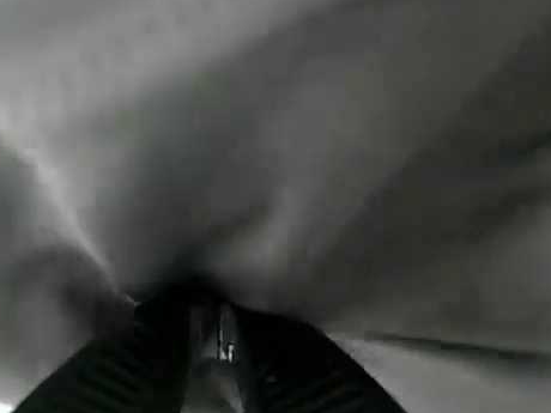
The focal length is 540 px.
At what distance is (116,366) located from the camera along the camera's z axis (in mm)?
96

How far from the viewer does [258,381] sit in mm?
96

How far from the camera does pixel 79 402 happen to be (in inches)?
3.43

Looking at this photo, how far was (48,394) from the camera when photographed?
3.46 inches

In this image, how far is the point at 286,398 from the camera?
9.2 cm
